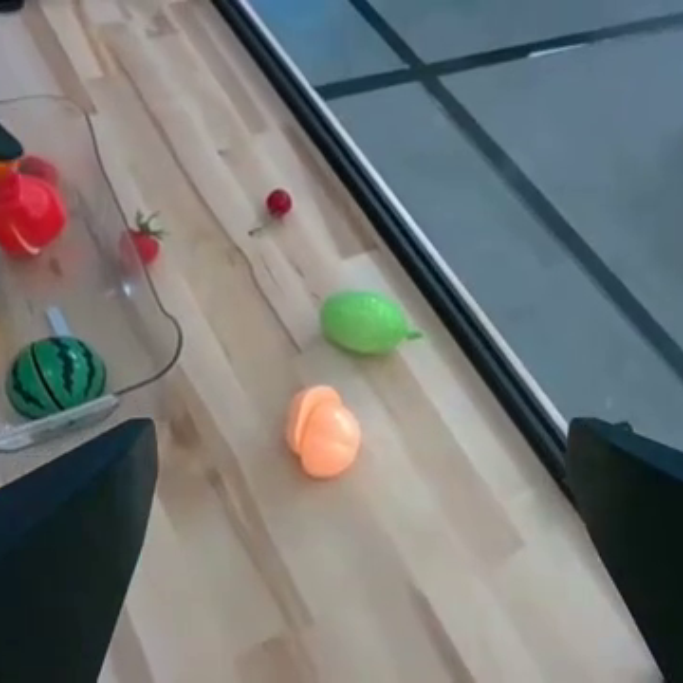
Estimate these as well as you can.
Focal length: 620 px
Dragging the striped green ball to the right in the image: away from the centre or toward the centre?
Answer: Toward the centre
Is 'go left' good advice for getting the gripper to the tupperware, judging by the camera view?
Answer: Yes
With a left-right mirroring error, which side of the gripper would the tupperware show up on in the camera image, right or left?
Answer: Right
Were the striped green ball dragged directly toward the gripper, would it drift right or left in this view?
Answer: Right
